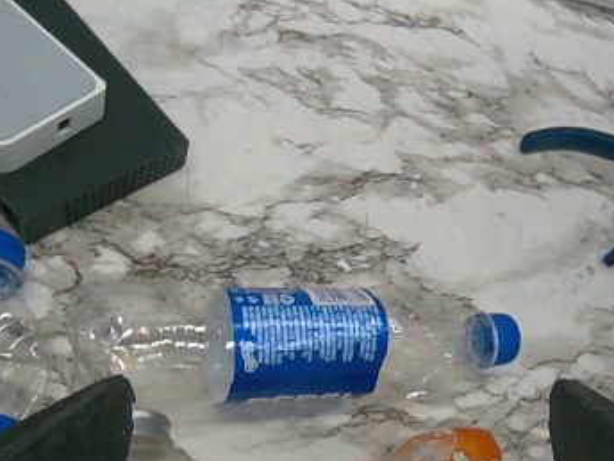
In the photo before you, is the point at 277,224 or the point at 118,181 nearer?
the point at 118,181

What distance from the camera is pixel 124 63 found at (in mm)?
451

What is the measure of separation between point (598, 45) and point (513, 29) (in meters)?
0.092

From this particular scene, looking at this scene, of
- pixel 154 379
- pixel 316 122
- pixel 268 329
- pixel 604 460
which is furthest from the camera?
pixel 316 122

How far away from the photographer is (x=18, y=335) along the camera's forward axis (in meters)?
0.330

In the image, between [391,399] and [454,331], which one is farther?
[454,331]

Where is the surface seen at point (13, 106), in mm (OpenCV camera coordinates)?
(-139, -58, 354)

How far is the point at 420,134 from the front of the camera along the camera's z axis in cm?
49.5

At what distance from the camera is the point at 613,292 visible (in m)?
0.470

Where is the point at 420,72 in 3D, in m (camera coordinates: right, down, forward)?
(0.085, -0.117, 0.530)

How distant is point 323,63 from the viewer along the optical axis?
0.504 metres

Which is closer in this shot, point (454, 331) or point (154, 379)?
point (154, 379)

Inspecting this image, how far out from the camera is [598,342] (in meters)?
0.443

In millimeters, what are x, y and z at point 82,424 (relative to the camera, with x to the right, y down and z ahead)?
(-39, 34, 124)

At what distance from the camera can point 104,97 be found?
14.97 inches

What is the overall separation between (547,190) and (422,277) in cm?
14.2

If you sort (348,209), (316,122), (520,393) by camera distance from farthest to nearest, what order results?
(316,122), (348,209), (520,393)

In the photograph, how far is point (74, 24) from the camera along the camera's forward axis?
0.422 metres

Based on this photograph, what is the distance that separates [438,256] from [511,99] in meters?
0.175

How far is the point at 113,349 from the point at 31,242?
0.070 meters

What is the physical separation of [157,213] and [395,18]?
265mm

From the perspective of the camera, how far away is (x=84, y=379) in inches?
13.36

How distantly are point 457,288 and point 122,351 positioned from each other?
8.03 inches
